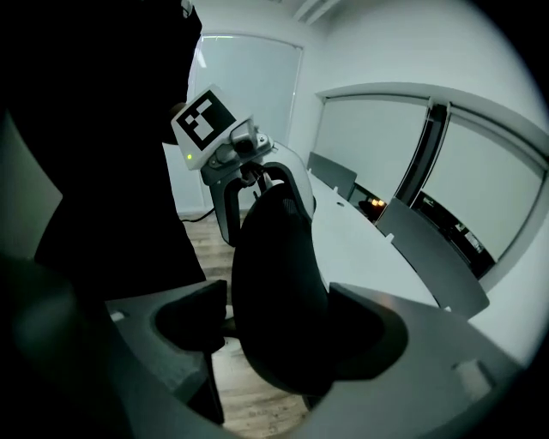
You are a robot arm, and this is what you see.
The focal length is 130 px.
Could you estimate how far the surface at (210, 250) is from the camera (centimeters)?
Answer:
137.9 cm
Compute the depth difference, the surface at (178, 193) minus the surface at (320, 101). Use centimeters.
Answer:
28.4 cm
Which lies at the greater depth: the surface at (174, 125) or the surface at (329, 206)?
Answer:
The surface at (329, 206)
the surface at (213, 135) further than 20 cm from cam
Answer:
No
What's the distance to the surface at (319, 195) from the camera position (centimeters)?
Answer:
105.1 cm
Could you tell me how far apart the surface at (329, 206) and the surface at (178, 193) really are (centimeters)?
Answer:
191.9 cm
